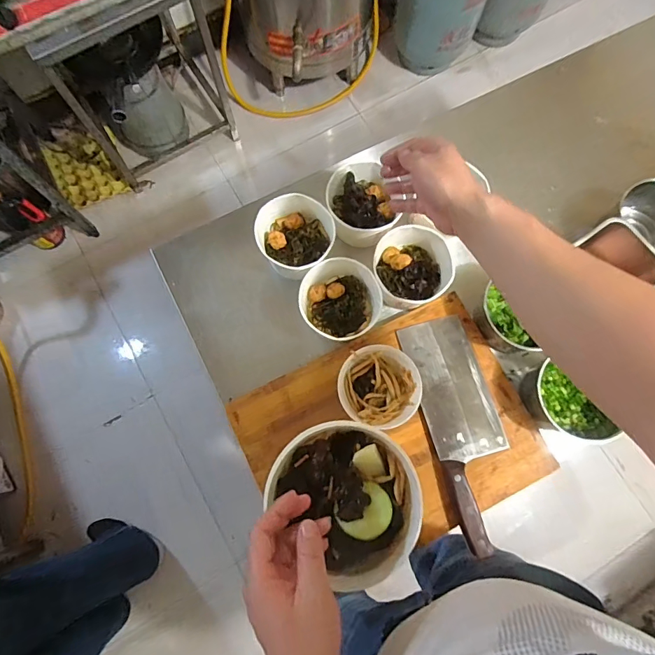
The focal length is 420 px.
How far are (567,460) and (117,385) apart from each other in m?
1.605

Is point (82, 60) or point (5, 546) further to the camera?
point (82, 60)

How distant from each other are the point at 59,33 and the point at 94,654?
1554 millimetres

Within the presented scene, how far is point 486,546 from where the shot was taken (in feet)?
1.810

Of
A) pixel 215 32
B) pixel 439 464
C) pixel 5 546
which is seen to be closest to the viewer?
pixel 439 464

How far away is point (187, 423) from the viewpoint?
4.697ft

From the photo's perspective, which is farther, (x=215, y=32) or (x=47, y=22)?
(x=215, y=32)

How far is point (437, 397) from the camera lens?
0.625 metres

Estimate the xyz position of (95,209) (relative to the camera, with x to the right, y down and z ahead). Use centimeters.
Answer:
(-84.8, -43.1, 153.5)

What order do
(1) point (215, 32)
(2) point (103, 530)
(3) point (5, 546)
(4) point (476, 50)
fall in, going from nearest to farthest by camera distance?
(3) point (5, 546) → (2) point (103, 530) → (1) point (215, 32) → (4) point (476, 50)

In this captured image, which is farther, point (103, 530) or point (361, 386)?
point (103, 530)

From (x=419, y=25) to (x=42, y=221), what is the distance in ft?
4.911

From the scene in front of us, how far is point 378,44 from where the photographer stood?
65.44 inches

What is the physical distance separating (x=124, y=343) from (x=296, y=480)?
4.011ft

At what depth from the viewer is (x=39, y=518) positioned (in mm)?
1318

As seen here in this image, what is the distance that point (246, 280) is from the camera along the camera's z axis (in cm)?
67.4

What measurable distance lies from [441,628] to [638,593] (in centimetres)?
143.7

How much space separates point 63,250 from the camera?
1.511 meters

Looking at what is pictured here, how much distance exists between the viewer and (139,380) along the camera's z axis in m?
1.464

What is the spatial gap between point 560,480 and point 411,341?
1.234 metres

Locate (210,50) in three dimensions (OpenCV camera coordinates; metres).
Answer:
(-0.340, -0.805, 1.218)

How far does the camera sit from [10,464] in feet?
4.651

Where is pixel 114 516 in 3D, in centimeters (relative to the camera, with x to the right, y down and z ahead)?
(-69.5, 61.8, 137.0)
